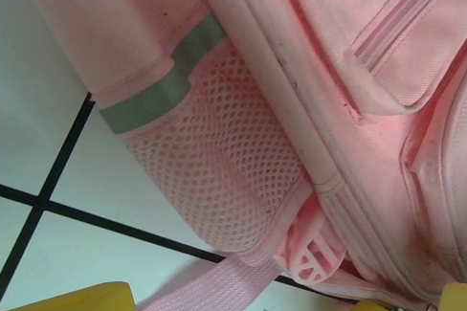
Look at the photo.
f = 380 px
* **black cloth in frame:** NO
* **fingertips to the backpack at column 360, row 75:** 3 cm right, 4 cm up and 7 cm forward
